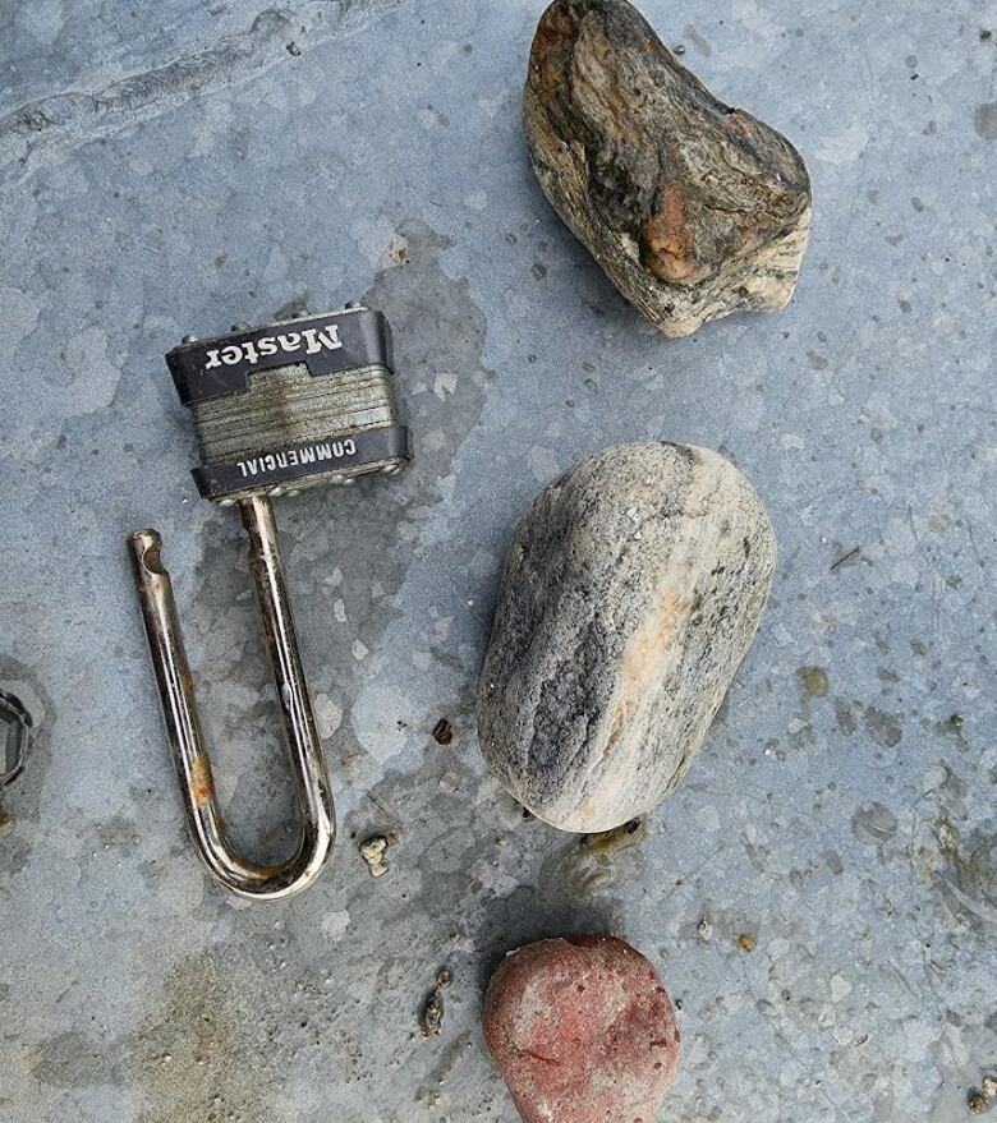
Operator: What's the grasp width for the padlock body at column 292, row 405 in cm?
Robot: 4.4
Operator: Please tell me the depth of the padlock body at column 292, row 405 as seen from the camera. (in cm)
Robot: 34.5
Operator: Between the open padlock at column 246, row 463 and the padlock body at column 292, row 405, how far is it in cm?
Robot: 1.6
